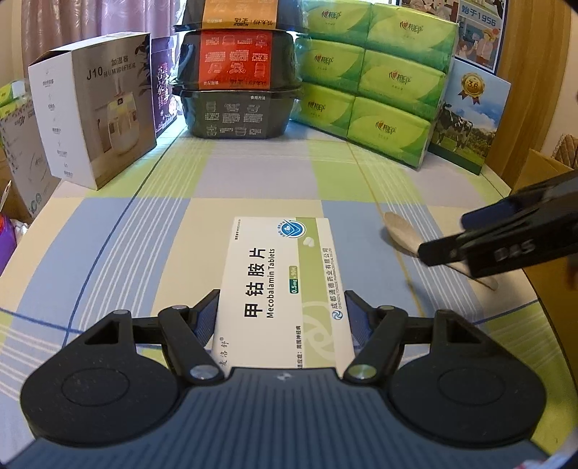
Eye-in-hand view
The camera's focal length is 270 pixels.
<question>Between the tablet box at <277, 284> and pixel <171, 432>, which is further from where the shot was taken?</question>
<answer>The tablet box at <277, 284> is more distant.</answer>
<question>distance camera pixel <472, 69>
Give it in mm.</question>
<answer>Roughly 324 millimetres.</answer>
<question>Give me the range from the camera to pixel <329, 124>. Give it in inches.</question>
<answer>Roughly 17.3 inches from the viewpoint.</answer>
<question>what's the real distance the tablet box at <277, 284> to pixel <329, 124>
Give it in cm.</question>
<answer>About 37.2 centimetres apart.</answer>
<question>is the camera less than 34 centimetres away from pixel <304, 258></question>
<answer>yes</answer>
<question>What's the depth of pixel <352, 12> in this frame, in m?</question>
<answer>About 0.306 metres from the camera.</answer>
